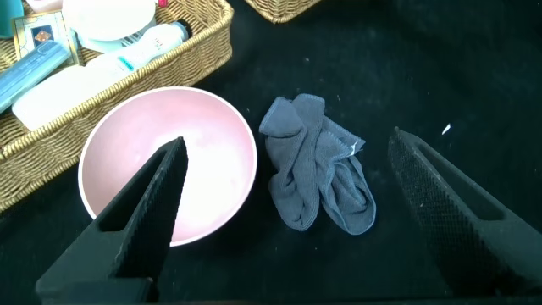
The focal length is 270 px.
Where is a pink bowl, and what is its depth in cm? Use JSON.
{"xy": [212, 161], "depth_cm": 29.9}
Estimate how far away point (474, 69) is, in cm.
40.5
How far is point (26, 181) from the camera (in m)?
0.264
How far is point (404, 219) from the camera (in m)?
0.299
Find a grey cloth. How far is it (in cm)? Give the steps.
Pixel: (318, 165)
Edge pixels: (276, 173), (357, 158)
Size in the image = √((357 − 276)² + (173 − 158)²) = 82 px
Real size ≈ 8.4 cm
Distance from the camera = focal length × real size / size in the image = 270 × 8.4 / 82 = 27.7 cm
